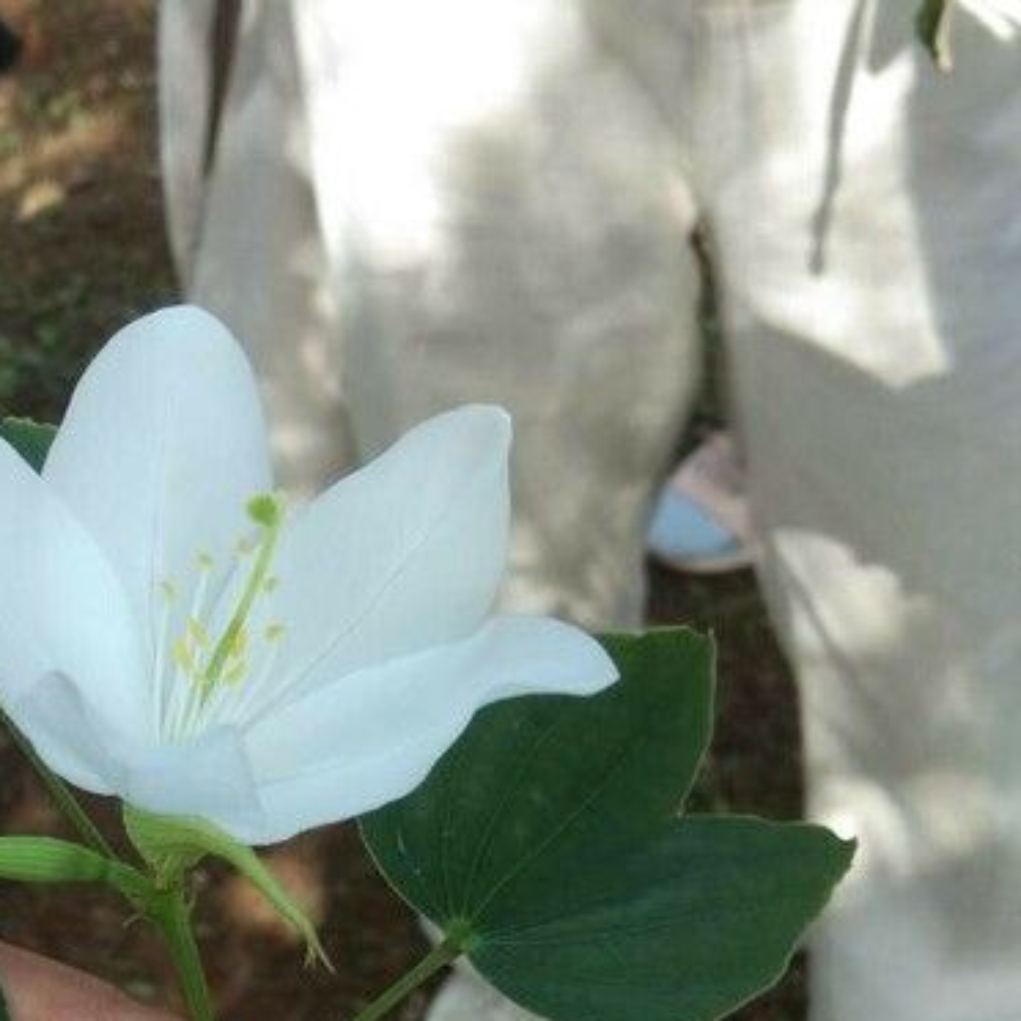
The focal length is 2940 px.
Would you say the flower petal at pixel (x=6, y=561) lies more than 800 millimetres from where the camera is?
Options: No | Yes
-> No
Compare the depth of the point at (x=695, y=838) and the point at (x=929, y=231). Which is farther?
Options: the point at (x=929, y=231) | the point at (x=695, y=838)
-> the point at (x=929, y=231)
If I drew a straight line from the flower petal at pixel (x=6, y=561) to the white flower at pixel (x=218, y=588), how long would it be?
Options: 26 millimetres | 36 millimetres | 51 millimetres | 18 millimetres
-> 36 millimetres
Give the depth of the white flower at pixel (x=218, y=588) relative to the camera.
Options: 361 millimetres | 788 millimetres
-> 361 millimetres
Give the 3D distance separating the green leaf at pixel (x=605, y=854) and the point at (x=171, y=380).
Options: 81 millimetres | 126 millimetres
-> 81 millimetres
